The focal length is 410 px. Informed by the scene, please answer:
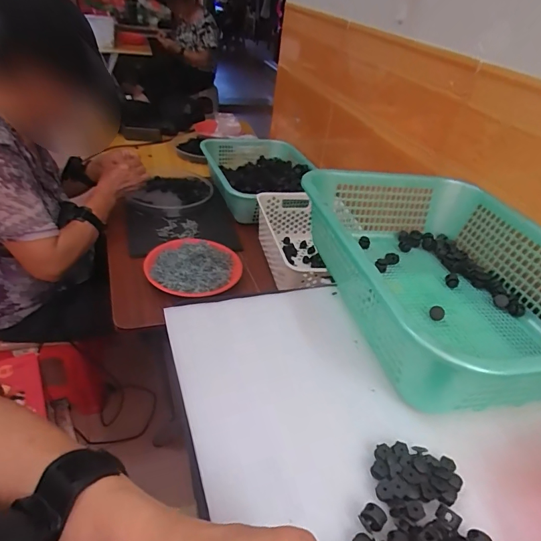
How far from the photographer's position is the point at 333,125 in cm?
122.2

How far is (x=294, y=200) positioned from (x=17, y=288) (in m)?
0.644

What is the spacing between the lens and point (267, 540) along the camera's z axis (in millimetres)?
213

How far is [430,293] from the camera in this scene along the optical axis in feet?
1.762

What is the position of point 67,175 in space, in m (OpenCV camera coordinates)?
(-0.526, -0.246, 1.071)

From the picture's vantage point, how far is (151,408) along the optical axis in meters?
1.250

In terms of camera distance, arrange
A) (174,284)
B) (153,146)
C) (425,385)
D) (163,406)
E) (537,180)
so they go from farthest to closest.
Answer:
(153,146) → (163,406) → (174,284) → (537,180) → (425,385)

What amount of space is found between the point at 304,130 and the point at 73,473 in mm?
1326

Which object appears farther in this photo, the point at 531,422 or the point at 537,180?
the point at 537,180

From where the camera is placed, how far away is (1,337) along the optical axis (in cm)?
93.2

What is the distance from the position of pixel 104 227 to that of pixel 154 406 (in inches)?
24.02

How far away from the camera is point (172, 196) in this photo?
1.102 meters

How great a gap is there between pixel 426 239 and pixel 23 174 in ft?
2.376

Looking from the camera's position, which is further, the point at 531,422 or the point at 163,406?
the point at 163,406

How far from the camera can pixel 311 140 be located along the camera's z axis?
1333 mm

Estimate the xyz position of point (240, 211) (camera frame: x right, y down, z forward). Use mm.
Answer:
(-77, -149, 1049)

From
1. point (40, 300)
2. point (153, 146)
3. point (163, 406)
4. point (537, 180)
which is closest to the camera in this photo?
point (537, 180)

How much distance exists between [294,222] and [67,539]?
871 millimetres

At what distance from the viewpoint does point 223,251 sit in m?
0.898

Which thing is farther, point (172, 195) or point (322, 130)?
point (322, 130)

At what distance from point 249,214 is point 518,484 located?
31.95 inches

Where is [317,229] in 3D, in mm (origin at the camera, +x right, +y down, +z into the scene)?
(64, -55, 558)

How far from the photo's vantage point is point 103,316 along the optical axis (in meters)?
0.913
